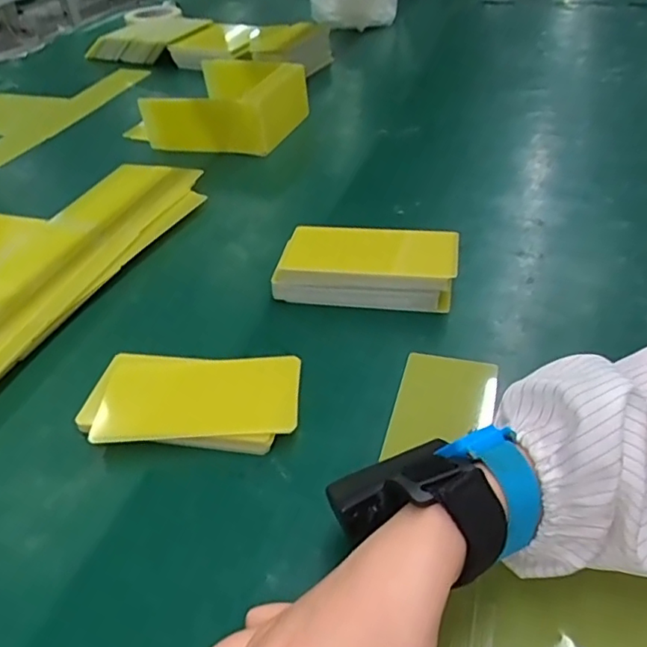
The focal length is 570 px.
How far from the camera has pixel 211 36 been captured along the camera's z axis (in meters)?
1.03

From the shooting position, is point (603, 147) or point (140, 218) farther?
point (603, 147)

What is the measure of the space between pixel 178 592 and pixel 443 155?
1.870ft

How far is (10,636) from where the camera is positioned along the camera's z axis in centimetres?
29.6

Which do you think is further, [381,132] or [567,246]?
[381,132]

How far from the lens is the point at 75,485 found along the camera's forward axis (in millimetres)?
368

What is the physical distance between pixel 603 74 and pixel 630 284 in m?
0.56

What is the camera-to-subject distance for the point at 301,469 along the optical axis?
36.2cm

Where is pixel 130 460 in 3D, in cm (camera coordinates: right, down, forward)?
(-12.9, 9.2, 38.3)

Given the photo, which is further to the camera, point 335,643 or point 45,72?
point 45,72

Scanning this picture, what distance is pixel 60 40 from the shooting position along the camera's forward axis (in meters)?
1.14

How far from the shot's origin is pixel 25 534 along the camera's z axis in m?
0.34

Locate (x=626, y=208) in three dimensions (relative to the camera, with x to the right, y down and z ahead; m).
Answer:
(0.310, -0.117, 0.575)

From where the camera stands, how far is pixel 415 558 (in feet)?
0.73

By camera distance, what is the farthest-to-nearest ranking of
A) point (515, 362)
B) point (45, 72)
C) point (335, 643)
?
point (45, 72) → point (515, 362) → point (335, 643)

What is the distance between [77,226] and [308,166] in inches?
12.14

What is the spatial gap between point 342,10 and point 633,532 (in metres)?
1.16

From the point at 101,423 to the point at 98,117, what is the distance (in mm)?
680

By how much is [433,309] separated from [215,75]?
0.55 metres

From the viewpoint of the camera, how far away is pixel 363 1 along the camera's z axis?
1105mm

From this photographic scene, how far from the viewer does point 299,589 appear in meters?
0.30

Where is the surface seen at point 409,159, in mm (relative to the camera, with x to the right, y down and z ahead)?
(106, -203, 704)

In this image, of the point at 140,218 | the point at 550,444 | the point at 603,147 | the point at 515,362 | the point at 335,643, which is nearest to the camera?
the point at 335,643
